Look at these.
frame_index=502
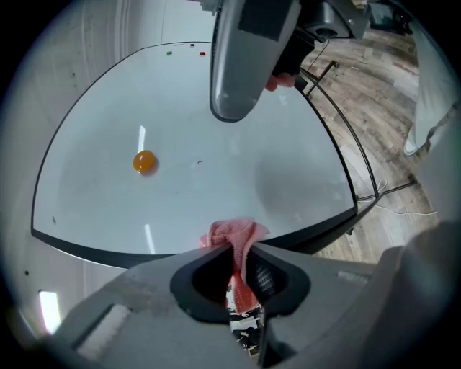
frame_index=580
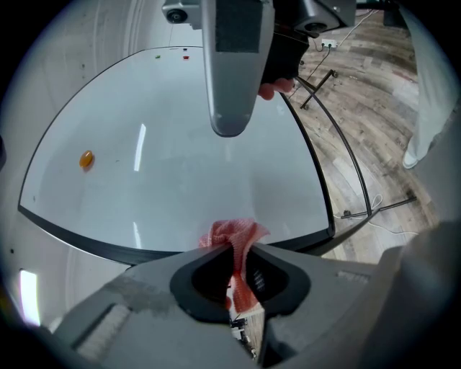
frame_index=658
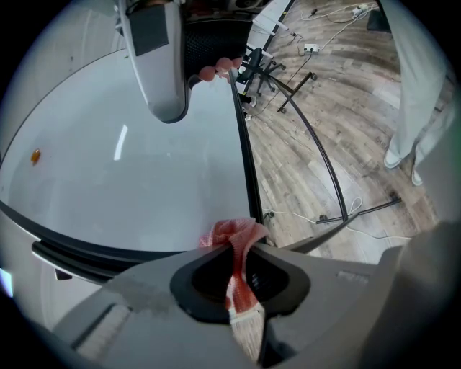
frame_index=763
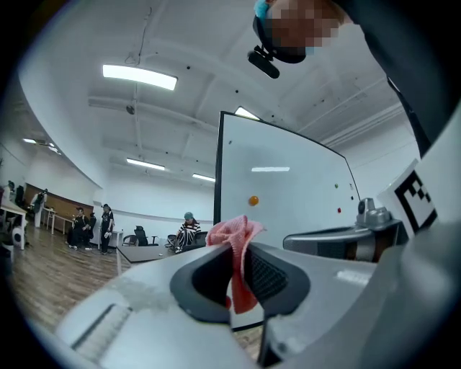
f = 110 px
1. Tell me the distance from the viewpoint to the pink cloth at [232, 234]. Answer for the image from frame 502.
11 cm
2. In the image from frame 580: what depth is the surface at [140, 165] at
12 cm
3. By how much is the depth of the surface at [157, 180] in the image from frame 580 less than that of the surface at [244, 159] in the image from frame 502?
4 cm
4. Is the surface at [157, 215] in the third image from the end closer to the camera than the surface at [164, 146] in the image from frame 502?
yes
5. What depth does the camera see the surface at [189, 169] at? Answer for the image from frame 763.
352 cm
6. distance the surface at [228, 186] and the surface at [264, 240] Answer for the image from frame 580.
9 cm
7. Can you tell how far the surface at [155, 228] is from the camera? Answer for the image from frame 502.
10 cm
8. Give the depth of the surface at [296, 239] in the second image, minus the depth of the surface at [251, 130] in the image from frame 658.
-183 cm
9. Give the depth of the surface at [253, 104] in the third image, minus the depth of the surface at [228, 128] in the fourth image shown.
162 cm
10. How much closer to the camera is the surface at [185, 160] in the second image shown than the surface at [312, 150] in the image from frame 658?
74 cm
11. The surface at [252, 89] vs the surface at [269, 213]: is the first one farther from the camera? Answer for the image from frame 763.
yes
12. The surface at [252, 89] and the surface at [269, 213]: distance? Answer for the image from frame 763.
239 cm
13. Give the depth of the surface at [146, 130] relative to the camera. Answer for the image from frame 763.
207 cm
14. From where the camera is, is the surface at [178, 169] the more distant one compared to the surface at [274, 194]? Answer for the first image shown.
no
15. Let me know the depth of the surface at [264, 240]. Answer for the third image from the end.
13 cm
